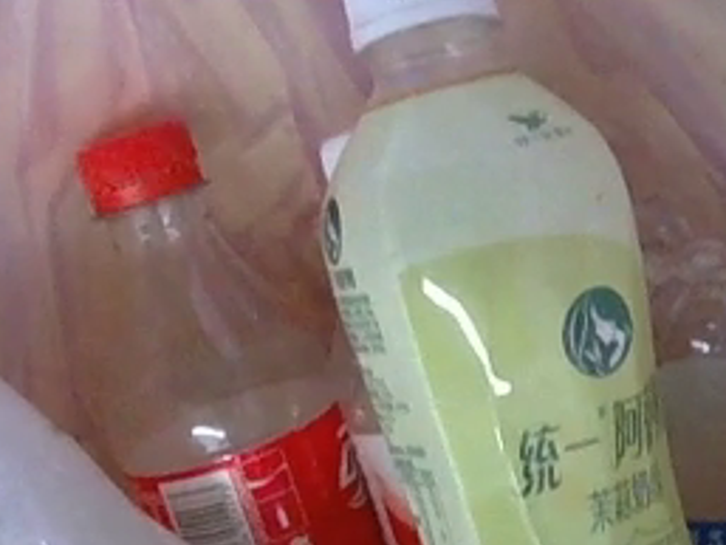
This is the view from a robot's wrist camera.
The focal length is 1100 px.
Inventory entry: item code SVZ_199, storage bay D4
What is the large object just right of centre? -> A pale green drink bottle
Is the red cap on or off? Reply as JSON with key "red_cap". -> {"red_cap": "on"}
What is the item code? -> SVZ_199
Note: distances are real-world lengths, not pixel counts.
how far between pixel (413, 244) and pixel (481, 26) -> 5.1 centimetres.
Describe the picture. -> Several plastic drink bottles, including one with a red cap and label and one with a pale green wrapper, lie together in what looks like a thin pinkish plastic bag.
